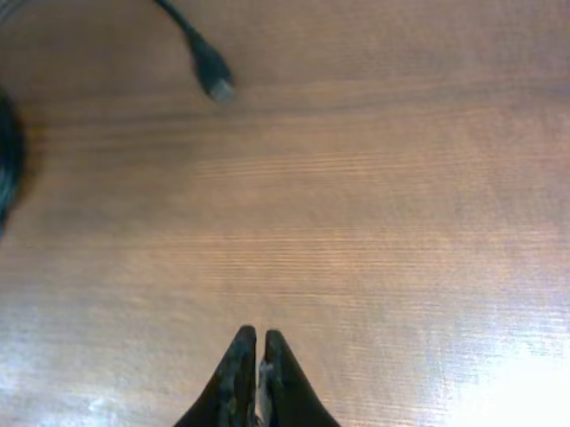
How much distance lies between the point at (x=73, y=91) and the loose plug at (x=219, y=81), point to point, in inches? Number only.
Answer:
4.7
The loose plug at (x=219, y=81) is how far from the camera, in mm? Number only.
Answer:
242
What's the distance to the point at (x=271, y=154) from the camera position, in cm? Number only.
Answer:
24.5
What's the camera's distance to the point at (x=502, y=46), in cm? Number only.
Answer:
22.4
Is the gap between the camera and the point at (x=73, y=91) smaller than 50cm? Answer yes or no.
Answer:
yes
